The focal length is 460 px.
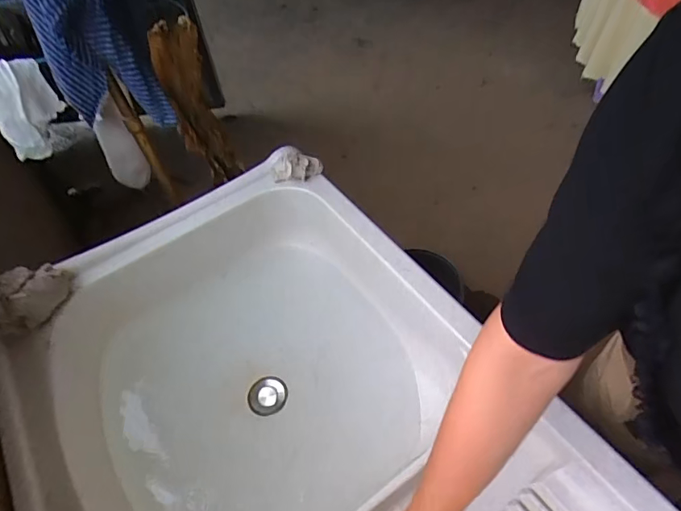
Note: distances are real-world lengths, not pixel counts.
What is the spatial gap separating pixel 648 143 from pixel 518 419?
277 millimetres

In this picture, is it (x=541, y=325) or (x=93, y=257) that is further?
(x=93, y=257)

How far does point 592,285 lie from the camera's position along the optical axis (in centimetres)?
33.6

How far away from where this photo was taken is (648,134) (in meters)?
0.221

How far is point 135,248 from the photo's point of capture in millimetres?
787

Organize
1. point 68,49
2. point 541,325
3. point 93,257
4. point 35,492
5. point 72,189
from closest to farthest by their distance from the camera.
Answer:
point 541,325
point 35,492
point 68,49
point 93,257
point 72,189

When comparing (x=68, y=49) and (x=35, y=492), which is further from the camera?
(x=68, y=49)

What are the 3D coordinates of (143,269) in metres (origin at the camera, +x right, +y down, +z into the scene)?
(-0.338, 0.025, 0.802)

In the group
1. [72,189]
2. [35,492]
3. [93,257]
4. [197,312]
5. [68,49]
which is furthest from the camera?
[72,189]

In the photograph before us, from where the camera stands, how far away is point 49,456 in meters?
0.577

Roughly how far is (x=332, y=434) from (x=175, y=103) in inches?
26.68

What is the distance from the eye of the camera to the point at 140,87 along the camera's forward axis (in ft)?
2.311

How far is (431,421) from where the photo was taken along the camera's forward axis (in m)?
0.670

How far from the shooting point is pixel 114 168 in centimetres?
121.1

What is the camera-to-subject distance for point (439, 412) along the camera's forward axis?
0.660 metres

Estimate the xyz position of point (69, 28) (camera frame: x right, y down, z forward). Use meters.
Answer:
(-0.356, -0.298, 0.622)

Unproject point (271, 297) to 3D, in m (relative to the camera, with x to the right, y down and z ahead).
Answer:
(-0.130, 0.080, 0.882)

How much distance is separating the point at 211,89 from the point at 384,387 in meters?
1.819

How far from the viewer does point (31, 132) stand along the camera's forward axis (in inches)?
28.79

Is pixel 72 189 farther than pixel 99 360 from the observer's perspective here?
Yes

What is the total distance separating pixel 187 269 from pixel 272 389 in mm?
262

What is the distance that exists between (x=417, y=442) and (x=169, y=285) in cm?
49.7

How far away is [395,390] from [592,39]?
1.834 meters
